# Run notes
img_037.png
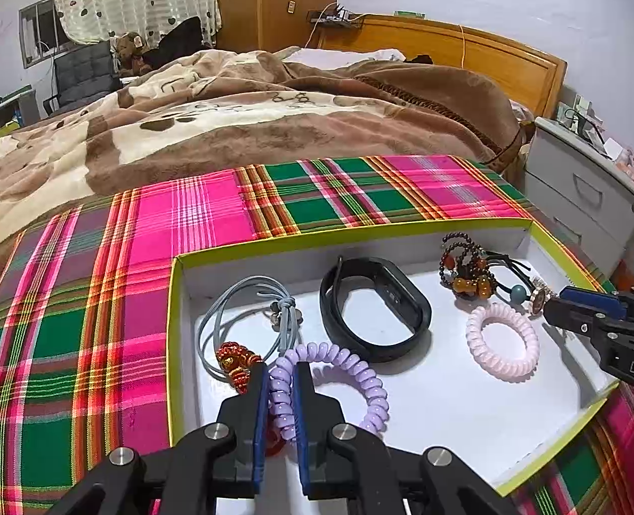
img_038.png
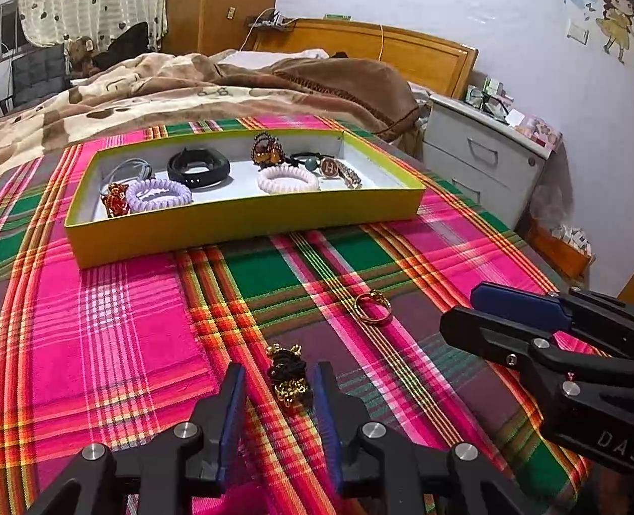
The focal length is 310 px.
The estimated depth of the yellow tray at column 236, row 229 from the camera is 20.0cm.
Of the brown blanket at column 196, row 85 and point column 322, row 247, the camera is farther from the brown blanket at column 196, row 85.
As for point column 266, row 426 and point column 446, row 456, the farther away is point column 266, row 426.
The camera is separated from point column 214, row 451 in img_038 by 6.5cm.
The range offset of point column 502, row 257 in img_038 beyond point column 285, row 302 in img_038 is 9.4cm.
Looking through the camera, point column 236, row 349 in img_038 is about 14.2cm away.
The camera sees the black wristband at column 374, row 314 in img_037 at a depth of 17.2cm.
